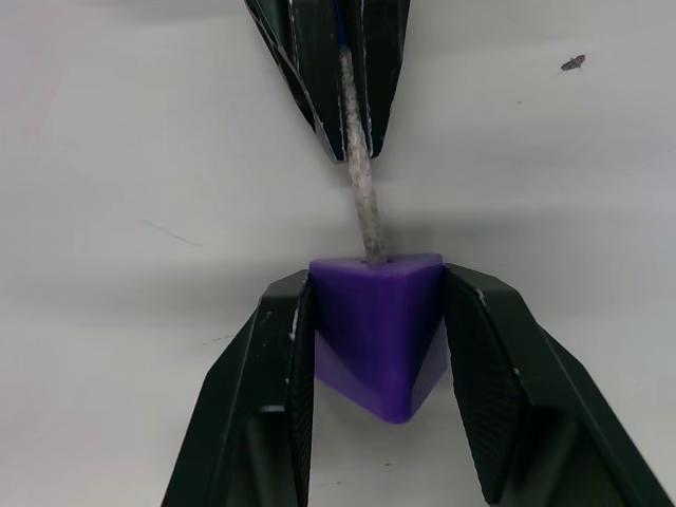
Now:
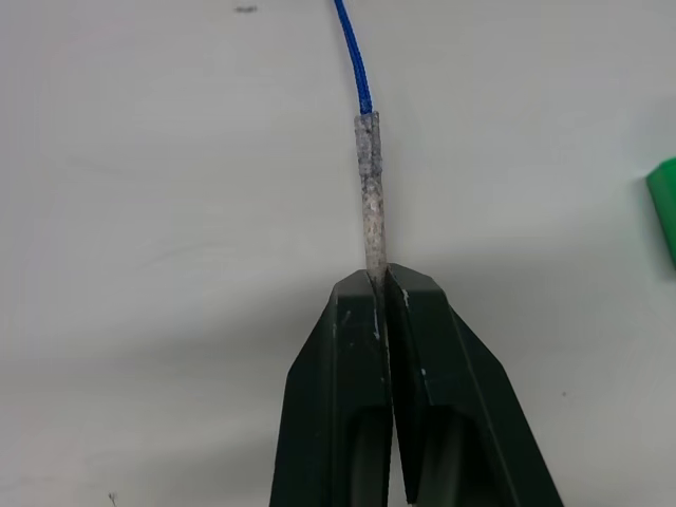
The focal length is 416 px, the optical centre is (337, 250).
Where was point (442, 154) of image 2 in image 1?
[525, 277]
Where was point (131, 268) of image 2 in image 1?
[189, 343]
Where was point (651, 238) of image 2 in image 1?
out of view
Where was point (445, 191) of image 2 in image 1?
hidden
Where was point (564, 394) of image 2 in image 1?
out of view
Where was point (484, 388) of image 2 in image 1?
on the gripper
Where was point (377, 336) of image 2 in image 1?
on the gripper
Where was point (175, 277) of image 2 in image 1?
hidden
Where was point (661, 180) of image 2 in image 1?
out of view
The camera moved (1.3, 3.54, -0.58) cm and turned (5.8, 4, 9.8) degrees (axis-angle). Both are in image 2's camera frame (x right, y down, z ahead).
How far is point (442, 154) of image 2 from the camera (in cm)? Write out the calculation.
Match in image 1: (525, 277)
Lens distortion: small
Without the rotation = (525, 277) rotated by (-5.8, -4, -9.8) degrees = (498, 289)
Parallax in y = 289 - 154 = 135 px
Pixels from centre = 289 - 250 = 39 px
Depth = (focal length · move down - pixels from centre · move ahead) / parallax = (416 · 3.54 - 39 · (-0.58)) / 135 = (1472.64 - (-22.62)) / 135 = 1495.26 / 135 = 11.1 cm
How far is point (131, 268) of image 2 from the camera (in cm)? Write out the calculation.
Match in image 1: (189, 343)
Lens distortion: small
Without the rotation = (189, 343) rotated by (-5.8, -4, -9.8) degrees = (173, 420)
Parallax in y = 420 - 268 = 152 px
Pixels from centre = 420 - 250 = 170 px
Depth = (focal length · move down - pixels from centre · move ahead) / parallax = (416 · 3.54 - 170 · (-0.58)) / 152 = (1472.64 - (-98.6)) / 152 = 1571.24 / 152 = 10.3 cm
